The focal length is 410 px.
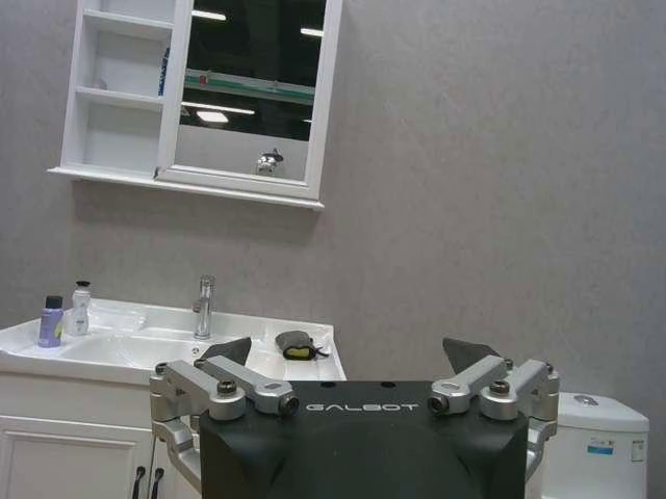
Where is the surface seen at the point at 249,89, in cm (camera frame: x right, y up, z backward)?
(-23.4, 47.4, -118.2)

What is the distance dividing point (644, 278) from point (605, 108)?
23.06 inches

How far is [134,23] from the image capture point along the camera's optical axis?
45.12 inches

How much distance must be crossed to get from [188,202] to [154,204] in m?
0.105

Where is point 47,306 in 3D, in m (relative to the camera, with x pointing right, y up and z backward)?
(-0.662, -0.129, -0.941)

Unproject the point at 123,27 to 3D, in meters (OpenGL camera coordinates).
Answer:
(-0.598, 0.653, -1.166)

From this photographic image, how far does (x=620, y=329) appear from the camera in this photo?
4.480 ft

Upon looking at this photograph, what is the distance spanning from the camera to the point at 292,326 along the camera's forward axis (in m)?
1.273

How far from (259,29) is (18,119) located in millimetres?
787

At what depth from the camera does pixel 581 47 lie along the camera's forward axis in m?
1.302

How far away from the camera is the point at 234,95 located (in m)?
1.181

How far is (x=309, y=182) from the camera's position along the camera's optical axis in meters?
1.172

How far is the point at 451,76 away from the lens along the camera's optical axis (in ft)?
4.215

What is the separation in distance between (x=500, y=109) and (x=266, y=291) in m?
0.952

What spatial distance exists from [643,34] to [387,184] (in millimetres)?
975

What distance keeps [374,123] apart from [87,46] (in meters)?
0.873

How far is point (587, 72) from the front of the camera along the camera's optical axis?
1.308m

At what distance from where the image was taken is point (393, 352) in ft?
4.336
